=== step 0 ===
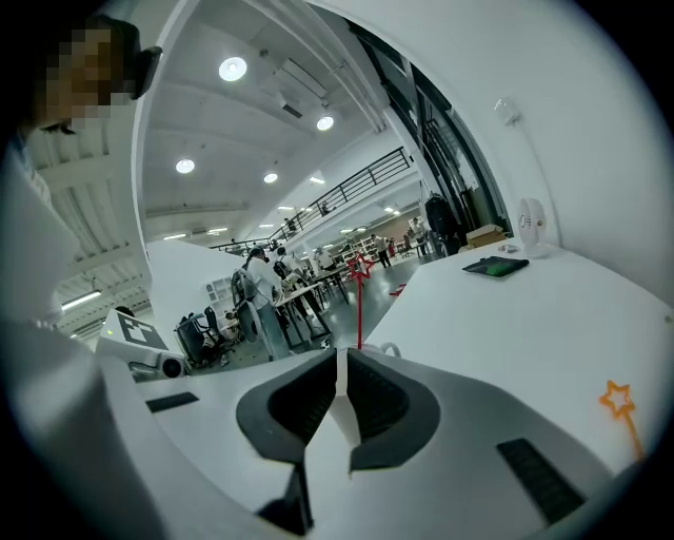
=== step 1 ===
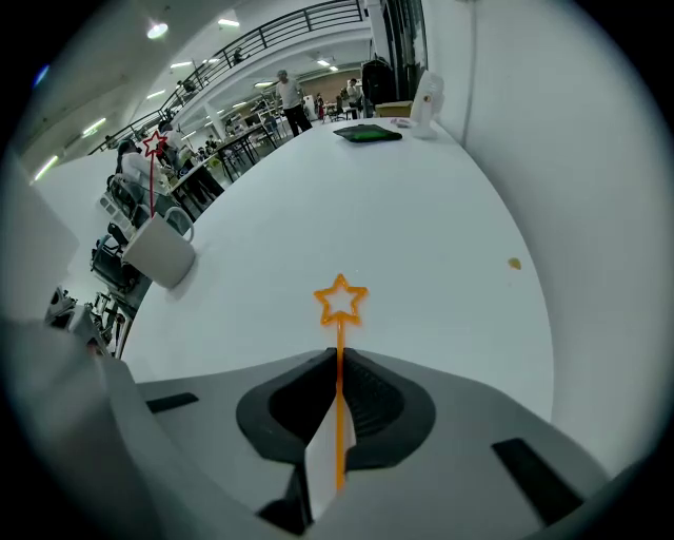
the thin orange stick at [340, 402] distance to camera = 0.10 meters
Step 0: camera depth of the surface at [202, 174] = 3.42 meters
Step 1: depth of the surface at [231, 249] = 0.20 meters
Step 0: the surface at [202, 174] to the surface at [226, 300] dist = 3.90 meters
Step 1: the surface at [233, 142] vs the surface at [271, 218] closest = the surface at [271, 218]
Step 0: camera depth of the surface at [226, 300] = 4.22 meters
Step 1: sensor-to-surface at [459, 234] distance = 0.14 meters
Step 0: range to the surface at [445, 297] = 0.40 meters
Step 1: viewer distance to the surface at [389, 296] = 0.12 meters
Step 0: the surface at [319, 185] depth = 5.40 meters
